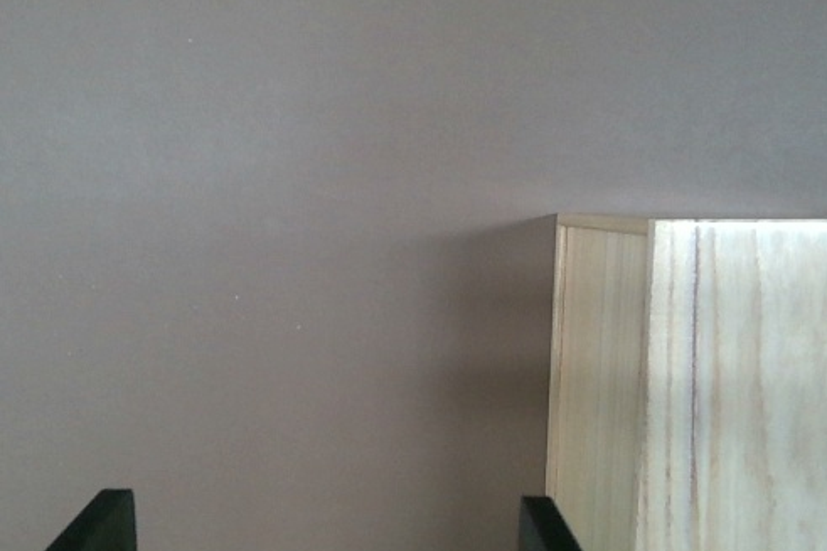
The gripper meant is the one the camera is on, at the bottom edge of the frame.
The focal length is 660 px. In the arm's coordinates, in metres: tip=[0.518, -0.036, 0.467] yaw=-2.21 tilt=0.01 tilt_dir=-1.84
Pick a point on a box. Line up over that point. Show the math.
Box: at (735, 383)
Going straight down, the gripper lands at: (354, 310)
Gap right in the image ≈ 0.256 m
Gap up in the image ≈ -0.028 m
Image right, in the arm's axes = (cos(yaw), sin(yaw)) = (cos(-2.21), sin(-2.21)) = (-0.597, -0.803)
Image up, in the arm's axes = (-sin(yaw), cos(yaw)) = (0.803, -0.597)
Move = gap right × image right + gap up × image up = 0.256 × (-0.597, -0.803) + (-0.028) × (0.803, -0.597) = (-0.175, -0.189) m
Goal = tip + move = (0.518, -0.036) + (-0.175, -0.189) = (0.343, -0.225) m
Distance to move = √((-0.175)² + (-0.189)²) = 0.258 m
Lined up before moving (within 0.02 m)? 0.258 ≥ 0.02, so no
